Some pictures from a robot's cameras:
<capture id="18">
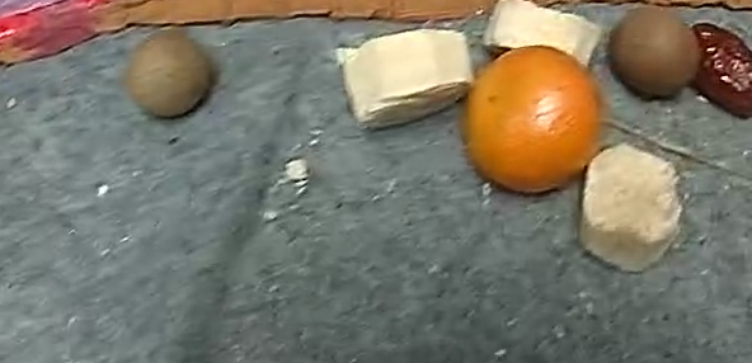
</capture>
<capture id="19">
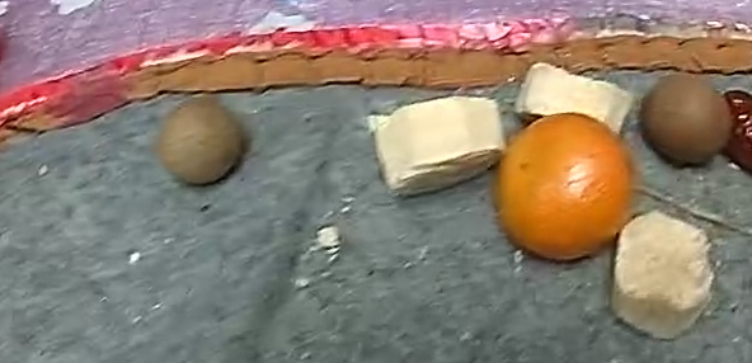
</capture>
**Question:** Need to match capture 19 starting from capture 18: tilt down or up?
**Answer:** up

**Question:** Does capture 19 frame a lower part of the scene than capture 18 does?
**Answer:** no

